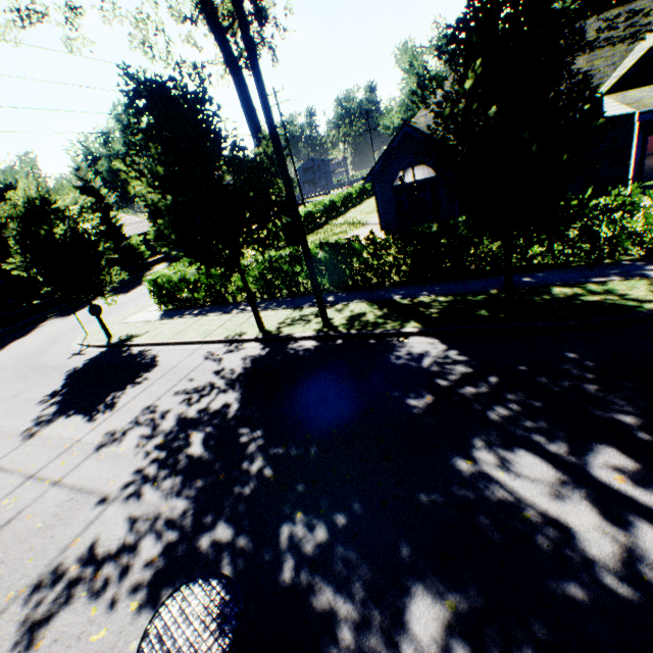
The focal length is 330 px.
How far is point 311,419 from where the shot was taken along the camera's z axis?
6.10m

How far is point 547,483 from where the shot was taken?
3.96 meters

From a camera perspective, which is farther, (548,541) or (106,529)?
(106,529)

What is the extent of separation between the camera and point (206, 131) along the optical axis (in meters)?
7.84

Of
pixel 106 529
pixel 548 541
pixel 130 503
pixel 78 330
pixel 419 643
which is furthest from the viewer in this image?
pixel 78 330

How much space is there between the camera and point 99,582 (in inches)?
167

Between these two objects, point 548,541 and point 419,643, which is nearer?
point 419,643

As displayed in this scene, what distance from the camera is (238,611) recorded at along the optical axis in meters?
3.54

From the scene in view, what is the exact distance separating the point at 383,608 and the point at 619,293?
7.91 metres

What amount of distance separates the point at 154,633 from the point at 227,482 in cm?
190

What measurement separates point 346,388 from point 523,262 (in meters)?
7.60

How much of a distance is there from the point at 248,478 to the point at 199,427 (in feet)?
6.98

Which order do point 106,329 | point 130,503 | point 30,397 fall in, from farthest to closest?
1. point 106,329
2. point 30,397
3. point 130,503

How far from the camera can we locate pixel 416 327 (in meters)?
8.11

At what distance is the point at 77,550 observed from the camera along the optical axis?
15.7 feet

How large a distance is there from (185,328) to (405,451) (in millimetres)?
10413

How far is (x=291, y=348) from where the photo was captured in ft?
29.7

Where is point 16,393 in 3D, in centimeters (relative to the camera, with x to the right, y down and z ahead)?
(-1060, 229, 1118)

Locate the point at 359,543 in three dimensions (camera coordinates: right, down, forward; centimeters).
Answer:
(39, 257, 387)

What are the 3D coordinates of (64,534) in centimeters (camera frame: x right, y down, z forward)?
(-410, 325, 511)

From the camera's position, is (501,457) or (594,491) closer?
(594,491)

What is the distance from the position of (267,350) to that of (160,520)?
16.5ft

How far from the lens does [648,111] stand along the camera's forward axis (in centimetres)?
1102
